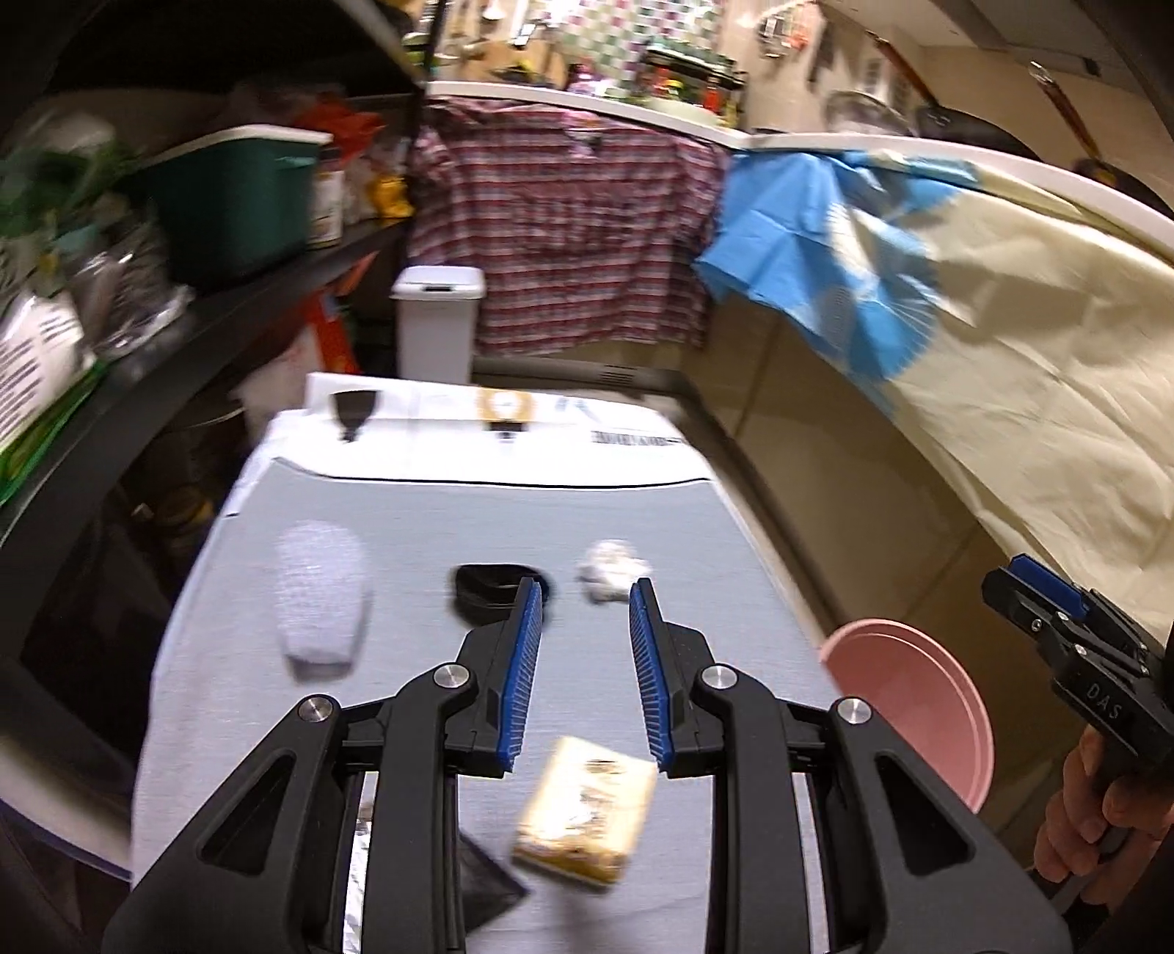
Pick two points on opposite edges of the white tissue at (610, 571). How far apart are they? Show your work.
True size ~ 4.8 cm
Edges: (588, 595), (632, 548)
Apparent size = sqrt((632 - 588)**2 + (595 - 548)**2) = 64 px
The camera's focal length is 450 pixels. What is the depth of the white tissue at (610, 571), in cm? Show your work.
Depth = focal length * true size / apparent size = 450 * 4.8 / 64 = 33.8 cm
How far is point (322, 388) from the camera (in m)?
0.423
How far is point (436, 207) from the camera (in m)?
0.912
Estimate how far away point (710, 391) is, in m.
1.155
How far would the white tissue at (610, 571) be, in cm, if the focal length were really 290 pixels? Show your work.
Depth = focal length * true size / apparent size = 290 * 4.8 / 64 = 21.8 cm
